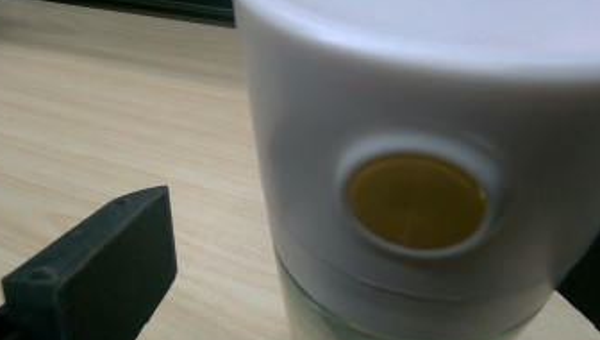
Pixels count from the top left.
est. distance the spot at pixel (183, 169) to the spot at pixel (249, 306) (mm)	91
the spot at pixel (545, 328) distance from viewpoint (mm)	139
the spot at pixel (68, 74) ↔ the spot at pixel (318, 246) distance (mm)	310
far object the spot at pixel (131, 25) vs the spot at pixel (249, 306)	spot at pixel (131, 25)
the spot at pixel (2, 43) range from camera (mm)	337
